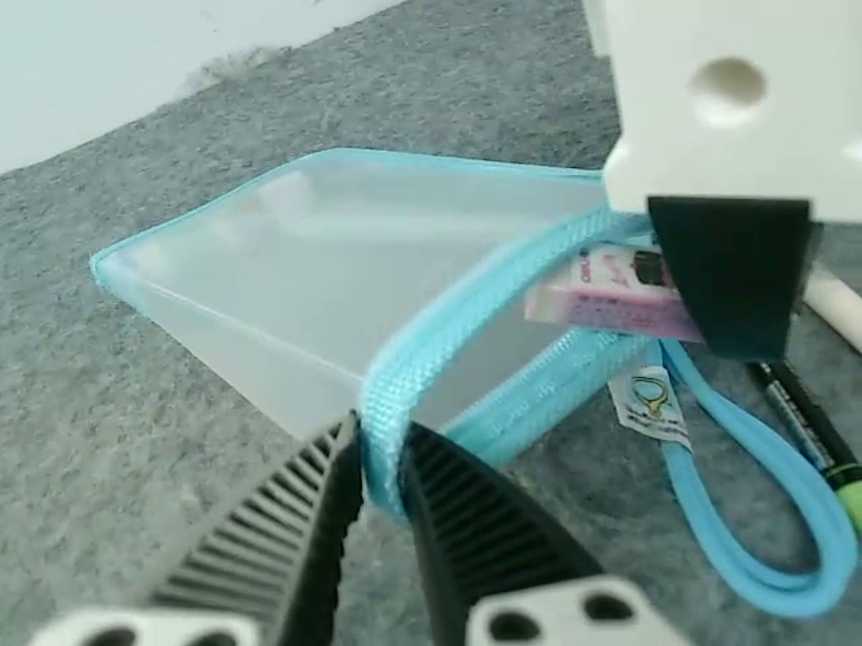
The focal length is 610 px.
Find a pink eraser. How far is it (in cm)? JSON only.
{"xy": [617, 288], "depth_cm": 11.6}
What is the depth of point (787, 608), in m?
0.142
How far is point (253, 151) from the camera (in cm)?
31.3
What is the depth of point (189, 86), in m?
0.373
